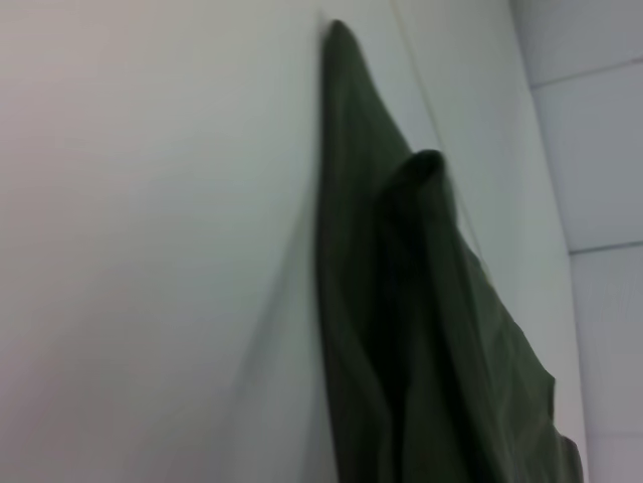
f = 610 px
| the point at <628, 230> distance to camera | 114.8 cm. |
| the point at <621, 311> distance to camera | 109.7 cm. |
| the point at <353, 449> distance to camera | 20.2 cm. |
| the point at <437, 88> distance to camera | 41.4 cm. |
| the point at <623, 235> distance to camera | 115.8 cm. |
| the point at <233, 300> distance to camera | 16.3 cm. |
